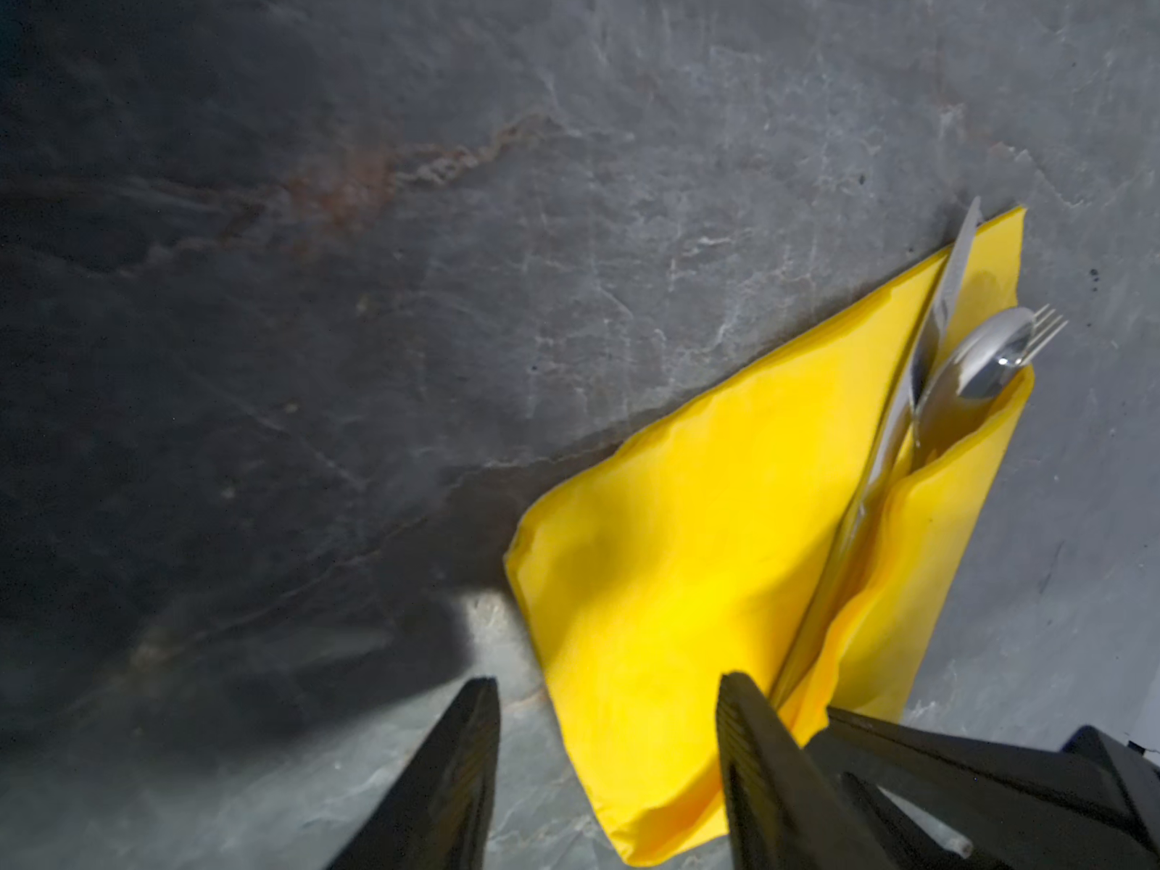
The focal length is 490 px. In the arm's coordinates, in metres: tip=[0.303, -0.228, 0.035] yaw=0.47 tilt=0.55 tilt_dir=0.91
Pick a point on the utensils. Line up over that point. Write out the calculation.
Utensils: at (978, 338)
Going straight down, the gripper lands at: (558, 658)
Offset right in the image ≈ 0.134 m
Offset up in the image ≈ 0.060 m
Image right, in the arm's axes = (cos(yaw), sin(yaw)) = (cos(0.47), sin(0.47)) = (0.892, 0.453)
Image up, in the arm's axes = (-sin(yaw), cos(yaw)) = (-0.453, 0.892)
Move = offset right * image right + offset up * image up = 0.134 * (0.892, 0.453) + 0.060 * (-0.453, 0.892) = (0.092, 0.114) m
New position = tip + move = (0.303, -0.228) + (0.092, 0.114) = (0.395, -0.114) m
Distance to move = sqrt(0.092^2 + 0.114^2) = 0.146 m
Lined up before moving (within 0.02 m)? 0.146 >= 0.02, so no
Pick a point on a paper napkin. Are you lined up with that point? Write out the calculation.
Paper napkin: at (684, 564)
Going straight down, the gripper lands at: (558, 658)
Offset right in the image ≈ 0.034 m
Offset up in the image ≈ 0.012 m
Image right, in the arm's axes = (cos(yaw), sin(yaw)) = (cos(0.47), sin(0.47)) = (0.892, 0.453)
Image up, in the arm's axes = (-sin(yaw), cos(yaw)) = (-0.453, 0.892)
Move = offset right * image right + offset up * image up = 0.034 * (0.892, 0.453) + 0.012 * (-0.453, 0.892) = (0.025, 0.026) m
New position = tip + move = (0.303, -0.228) + (0.025, 0.026) = (0.328, -0.202) m
Distance to move = sqrt(0.025^2 + 0.026^2) = 0.036 m
Lined up (within 0.02 m)? 0.036 >= 0.02, so no
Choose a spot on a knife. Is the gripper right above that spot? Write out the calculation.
Knife: at (947, 285)
Going straight down, the gripper lands at: (558, 658)
Offset right in the image ≈ 0.129 m
Offset up in the image ≈ 0.075 m
Image right, in the arm's axes = (cos(yaw), sin(yaw)) = (cos(0.47), sin(0.47)) = (0.892, 0.453)
Image up, in the arm's axes = (-sin(yaw), cos(yaw)) = (-0.453, 0.892)
Move = offset right * image right + offset up * image up = 0.129 * (0.892, 0.453) + 0.075 * (-0.453, 0.892) = (0.081, 0.125) m
New position = tip + move = (0.303, -0.228) + (0.081, 0.125) = (0.384, -0.103) m
Distance to move = sqrt(0.081^2 + 0.125^2) = 0.149 m
Lined up (within 0.02 m)? 0.149 >= 0.02, so no
